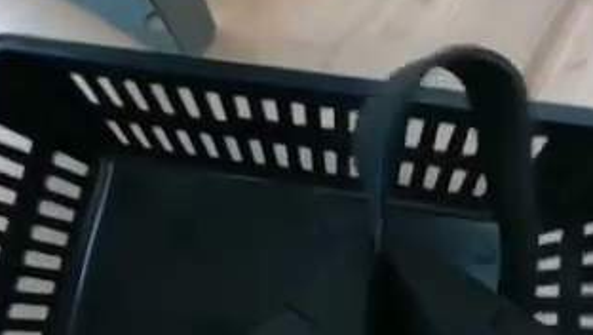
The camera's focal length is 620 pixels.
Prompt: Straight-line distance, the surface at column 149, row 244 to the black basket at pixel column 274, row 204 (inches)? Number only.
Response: 1.5

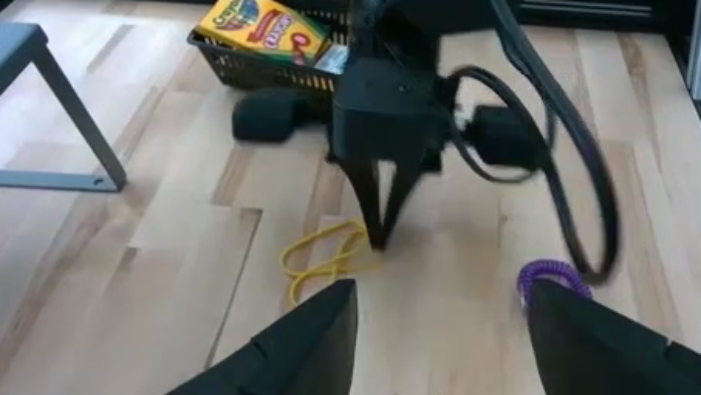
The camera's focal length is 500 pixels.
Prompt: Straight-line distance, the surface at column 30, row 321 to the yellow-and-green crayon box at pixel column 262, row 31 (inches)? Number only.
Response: 11.0

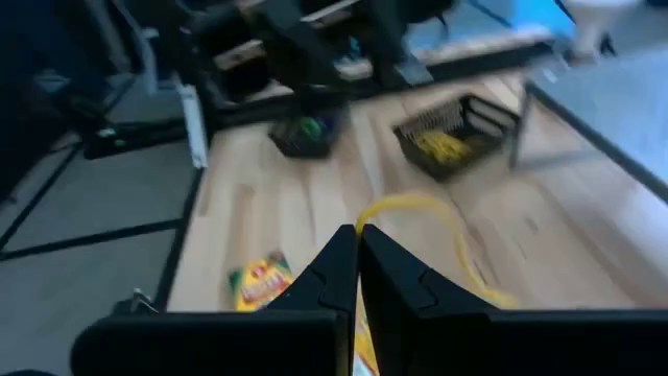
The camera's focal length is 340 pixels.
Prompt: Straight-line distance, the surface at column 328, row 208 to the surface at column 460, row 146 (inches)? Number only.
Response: 8.4

